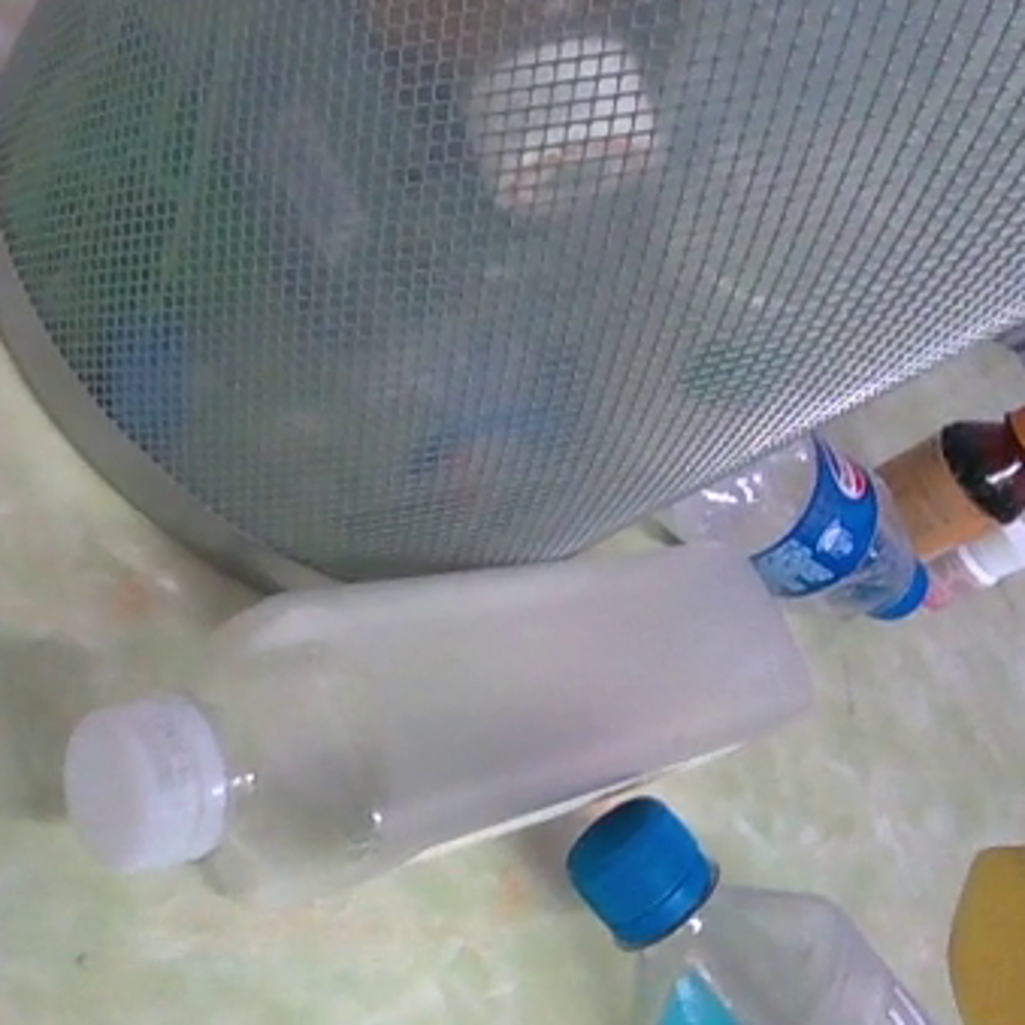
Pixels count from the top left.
If a vertical crop line were drawn between the blue cap at (639, 869) and the white-labelled bottle at (364, 727), which side, left or right, should you keep to retain the blue cap at (639, 869)?
[A] left
[B] right
Answer:
B
Would placing the white-labelled bottle at (364, 727) require less free space than placing the blue cap at (639, 869)?
[A] yes
[B] no
Answer:
B
From the camera's spot, on which side of the blue cap at (639, 869) should I tell someone to look for the white-labelled bottle at (364, 727), right or left?
[A] left
[B] right
Answer:
A
If a lidar swept both from the same distance, which of the blue cap at (639, 869) or the white-labelled bottle at (364, 727) would it hit with more beams?
[A] the white-labelled bottle
[B] the blue cap
Answer:
A
